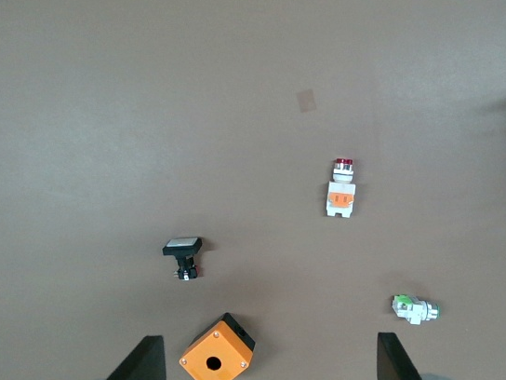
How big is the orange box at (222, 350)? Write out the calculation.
True span ~ 9.7 cm
Edges: (193, 377), (245, 331)
Apparent span = sqrt((245 - 193)**2 + (377 - 331)**2) = 69 px
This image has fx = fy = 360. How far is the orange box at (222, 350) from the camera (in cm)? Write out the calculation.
Depth = focal length * true span / apparent span = 360 * 9.7 / 69 = 50.6 cm
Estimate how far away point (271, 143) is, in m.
0.528
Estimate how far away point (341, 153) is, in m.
0.526
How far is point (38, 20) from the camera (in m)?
0.515
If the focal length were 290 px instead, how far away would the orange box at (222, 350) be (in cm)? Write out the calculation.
Depth = focal length * true span / apparent span = 290 * 9.7 / 69 = 40.8 cm
